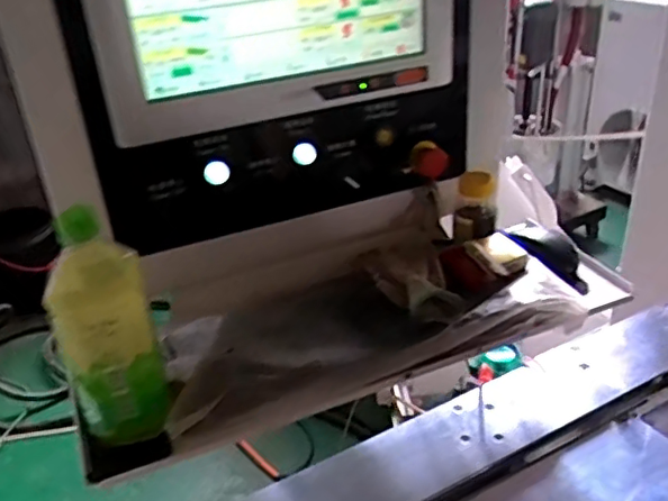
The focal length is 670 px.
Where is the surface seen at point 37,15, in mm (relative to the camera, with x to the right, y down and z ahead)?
(-282, -224, 639)

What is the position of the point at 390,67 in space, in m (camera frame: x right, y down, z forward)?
(0.070, -0.226, 0.830)

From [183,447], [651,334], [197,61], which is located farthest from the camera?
[651,334]

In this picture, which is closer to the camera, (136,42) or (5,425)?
(136,42)

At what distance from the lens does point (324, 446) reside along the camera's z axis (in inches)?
83.27

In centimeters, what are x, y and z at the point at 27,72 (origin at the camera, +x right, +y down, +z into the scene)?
(-29.9, -17.4, 65.5)

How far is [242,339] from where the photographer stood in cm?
65.9

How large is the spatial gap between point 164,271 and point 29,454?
141.1cm

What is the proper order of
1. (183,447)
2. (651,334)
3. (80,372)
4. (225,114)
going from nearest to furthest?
1. (80,372)
2. (183,447)
3. (225,114)
4. (651,334)

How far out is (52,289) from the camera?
551 mm

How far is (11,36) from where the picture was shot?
2.101ft

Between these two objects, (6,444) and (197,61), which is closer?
(197,61)

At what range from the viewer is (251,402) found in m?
0.66

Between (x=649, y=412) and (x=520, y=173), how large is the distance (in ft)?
3.77

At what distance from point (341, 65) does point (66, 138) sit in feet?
1.06

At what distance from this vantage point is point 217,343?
64.9 cm

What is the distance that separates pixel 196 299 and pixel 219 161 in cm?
26.1

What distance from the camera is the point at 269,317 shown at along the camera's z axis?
698 mm

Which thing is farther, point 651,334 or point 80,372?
point 651,334

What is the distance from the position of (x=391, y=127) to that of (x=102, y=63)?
1.200 ft

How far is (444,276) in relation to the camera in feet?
2.58

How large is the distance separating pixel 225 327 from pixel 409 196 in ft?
1.12

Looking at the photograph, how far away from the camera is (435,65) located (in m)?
0.83
